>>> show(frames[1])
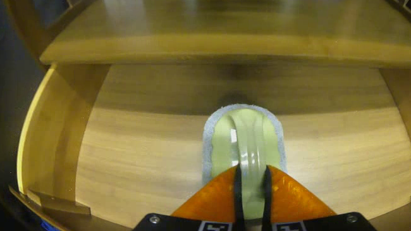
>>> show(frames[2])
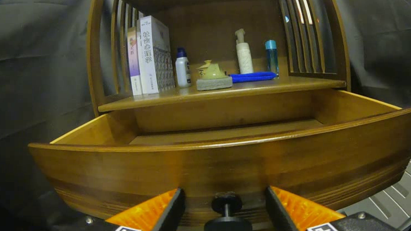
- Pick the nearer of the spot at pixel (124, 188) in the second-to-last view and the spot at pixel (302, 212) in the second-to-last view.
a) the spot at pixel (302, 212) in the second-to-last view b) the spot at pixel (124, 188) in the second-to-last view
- a) the spot at pixel (302, 212) in the second-to-last view
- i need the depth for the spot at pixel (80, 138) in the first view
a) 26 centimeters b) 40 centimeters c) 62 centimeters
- a) 26 centimeters
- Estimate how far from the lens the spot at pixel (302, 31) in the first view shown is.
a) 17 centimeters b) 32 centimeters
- a) 17 centimeters
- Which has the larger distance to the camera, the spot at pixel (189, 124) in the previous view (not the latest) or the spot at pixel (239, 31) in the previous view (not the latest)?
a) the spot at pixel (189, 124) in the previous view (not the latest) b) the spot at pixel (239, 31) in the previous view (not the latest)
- a) the spot at pixel (189, 124) in the previous view (not the latest)
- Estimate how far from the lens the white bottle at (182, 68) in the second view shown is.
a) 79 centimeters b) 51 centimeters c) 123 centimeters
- b) 51 centimeters
